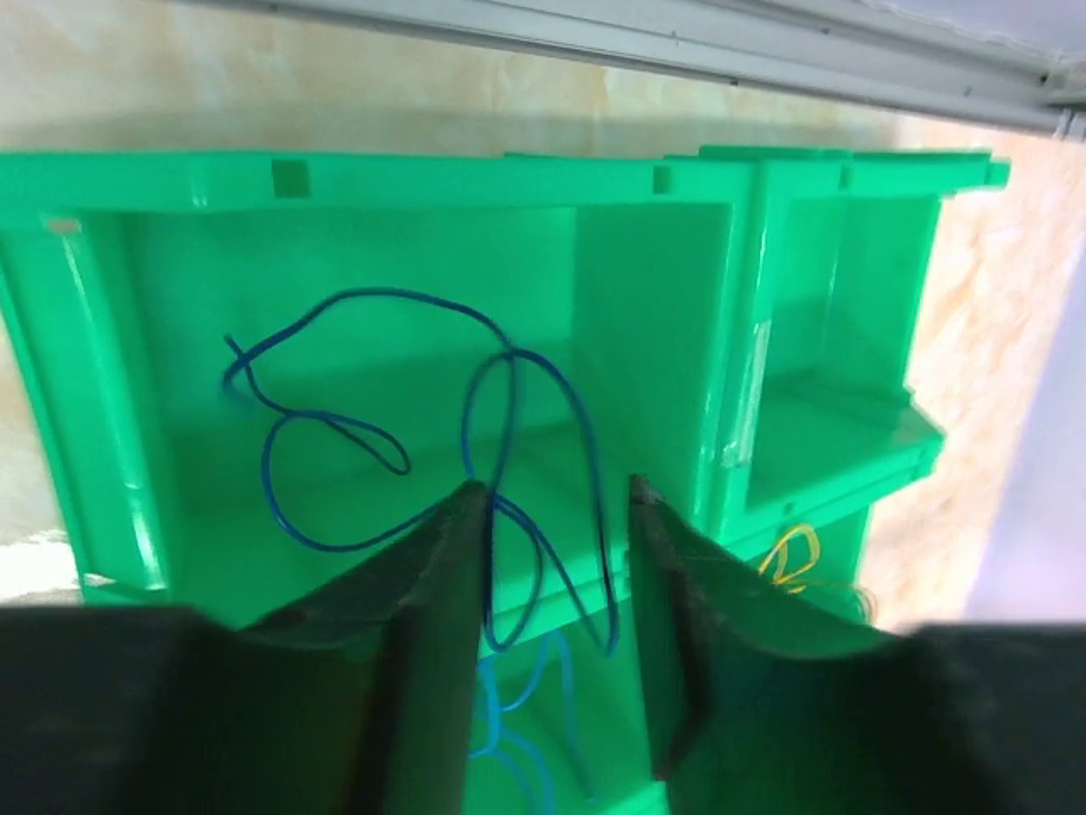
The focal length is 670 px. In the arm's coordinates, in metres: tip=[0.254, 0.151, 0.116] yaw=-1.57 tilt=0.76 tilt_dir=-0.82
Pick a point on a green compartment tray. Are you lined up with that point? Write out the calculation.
Green compartment tray: at (722, 296)
Where the gripper would land if lowered vertically: (389, 374)
Error right in the image ≈ 0.068 m
Error up in the image ≈ 0.033 m
Image right, in the arm's axes = (cos(yaw), sin(yaw)) = (cos(-1.57), sin(-1.57)) = (0.001, -1.000)
Image up, in the arm's axes = (-sin(yaw), cos(yaw)) = (1.000, 0.001)
Move = error right * image right + error up * image up = 0.068 * (0.001, -1.000) + 0.033 * (1.000, 0.001) = (0.033, -0.068) m
New position = tip + move = (0.254, 0.151) + (0.033, -0.068) = (0.287, 0.083) m
Distance to move = sqrt(0.033^2 + (-0.068)^2) = 0.076 m
Lined up (within 0.02 m)? 0.076 >= 0.02, so no
